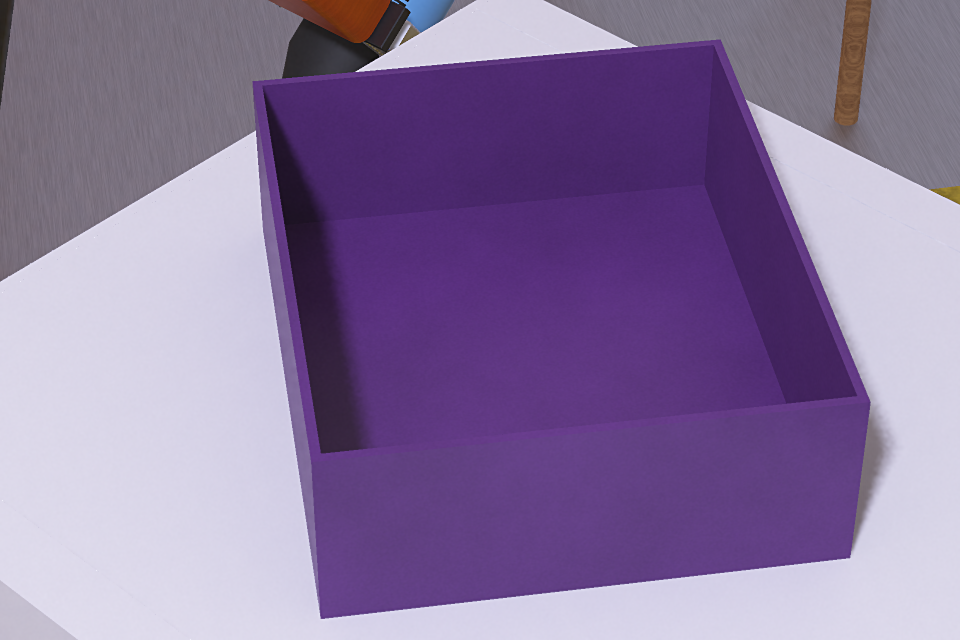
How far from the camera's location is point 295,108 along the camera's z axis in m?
0.689

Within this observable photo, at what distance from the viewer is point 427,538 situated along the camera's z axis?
1.934 feet

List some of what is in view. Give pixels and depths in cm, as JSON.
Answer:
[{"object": "bin", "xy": [545, 316], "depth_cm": 68.3}]

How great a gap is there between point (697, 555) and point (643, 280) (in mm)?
110

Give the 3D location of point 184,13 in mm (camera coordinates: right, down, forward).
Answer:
(-363, -377, 3102)

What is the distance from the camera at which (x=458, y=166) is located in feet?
2.331

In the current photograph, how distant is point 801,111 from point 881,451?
232.7 centimetres

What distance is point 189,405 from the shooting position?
660 millimetres

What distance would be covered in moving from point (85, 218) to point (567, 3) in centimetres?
69.5

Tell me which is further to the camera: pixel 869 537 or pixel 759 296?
pixel 759 296

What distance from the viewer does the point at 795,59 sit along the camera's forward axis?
3023 millimetres

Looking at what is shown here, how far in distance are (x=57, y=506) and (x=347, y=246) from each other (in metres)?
0.122

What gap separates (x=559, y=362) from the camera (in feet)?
2.192

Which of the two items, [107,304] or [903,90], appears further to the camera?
[903,90]

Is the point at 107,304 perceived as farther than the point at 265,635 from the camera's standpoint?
Yes

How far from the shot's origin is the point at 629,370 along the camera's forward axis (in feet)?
2.184

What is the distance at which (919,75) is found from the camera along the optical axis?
2.997m

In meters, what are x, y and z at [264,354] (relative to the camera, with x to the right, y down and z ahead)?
(-0.058, 0.009, 0.676)
